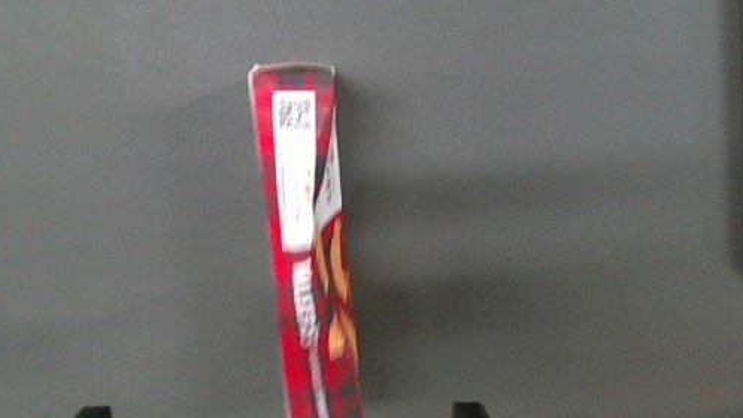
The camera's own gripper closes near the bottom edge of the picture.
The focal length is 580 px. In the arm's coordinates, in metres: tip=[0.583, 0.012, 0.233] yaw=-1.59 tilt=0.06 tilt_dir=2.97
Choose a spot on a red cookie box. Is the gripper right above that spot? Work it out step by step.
Red cookie box: at (315, 267)
Where the gripper would land: (298, 269)
Offset right in the image ≈ 0.009 m
Offset up in the image ≈ -0.001 m
Image right, in the arm's axes = (cos(yaw), sin(yaw)) = (cos(-1.59), sin(-1.59)) = (-0.019, -1.000)
Image up, in the arm's axes = (-sin(yaw), cos(yaw)) = (1.000, -0.019)
Move = offset right · image right + offset up · image up = 0.009 · (-0.019, -1.000) + (-0.001) · (1.000, -0.019) = (-0.001, -0.009) m
Target = tip + move = (0.583, 0.012) + (-0.001, -0.009) = (0.582, 0.003) m
Length of the move = √((-0.001)² + (-0.009)²) = 0.009 m
Lined up (within 0.02 m)? 0.009 < 0.02, so yes
